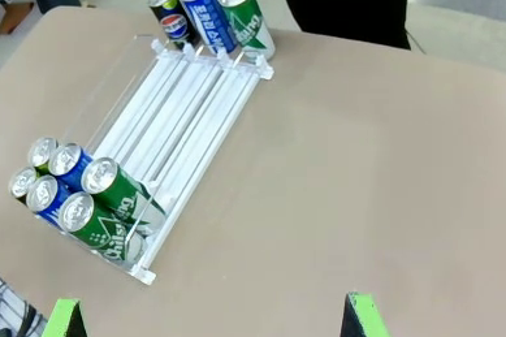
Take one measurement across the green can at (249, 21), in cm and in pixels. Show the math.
Actual span ≈ 5.0 cm
Edge pixels: (233, 28), (263, 16)
Span in pixels = √((263 − 233)² + (28 − 16)²) = 32 px
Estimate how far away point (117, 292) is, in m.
0.637
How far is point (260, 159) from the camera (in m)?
0.664
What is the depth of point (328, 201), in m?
0.594
